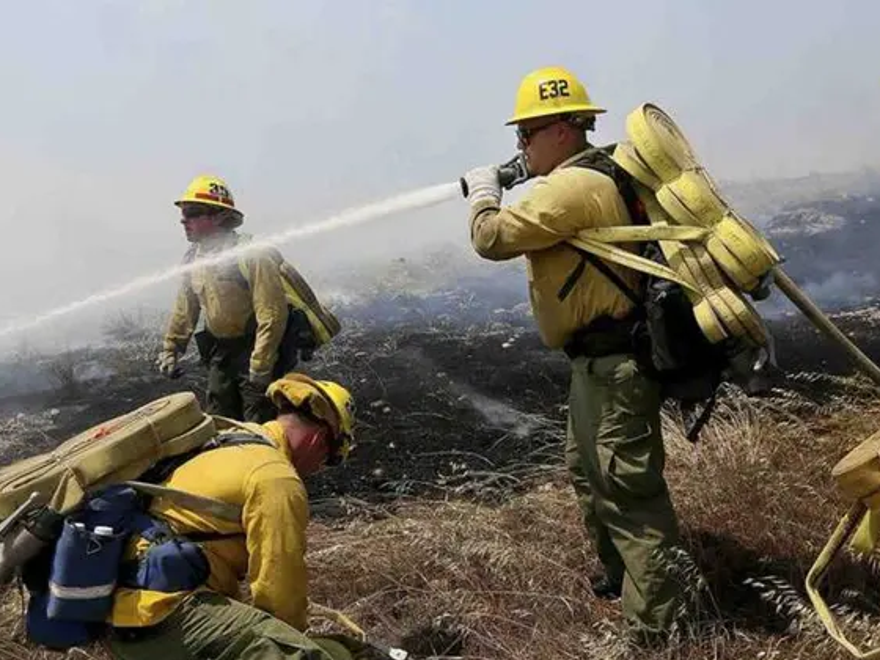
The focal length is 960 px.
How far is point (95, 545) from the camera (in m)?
2.729
